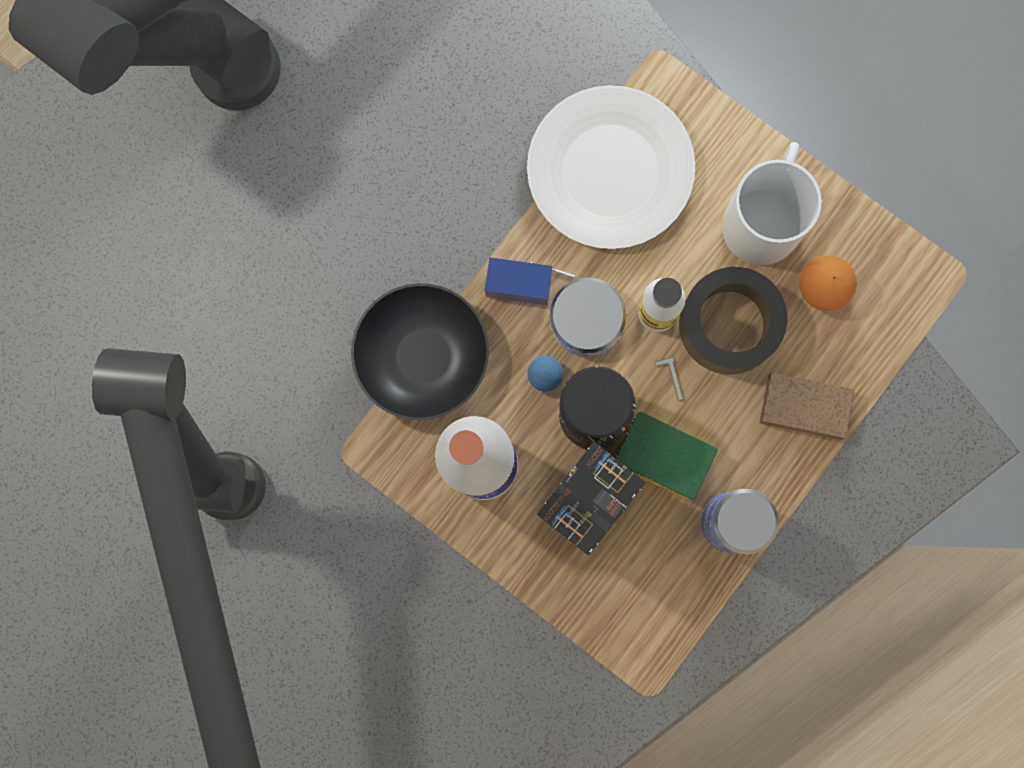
> Judging from the image, how far is the jar at <596, 407> from the hex key at <673, 375> (cm)? A rough figure will do. Digits only.
18
> How long would a straight line from the mug at <771, 210> to the spot at <902, 276> be (cm)? A rough figure will do. Digits only.
16
> What is the distance between the camera and the hex key at <673, 375> (cm)? A rough figure will do. Digits only.
141
> Guess how far the mug at <771, 210> is from the lens. [cm] A rough figure will do. Digits only.
143
> what depth is the jar at <596, 407> at
[cm] A rough figure will do. Digits only.
126
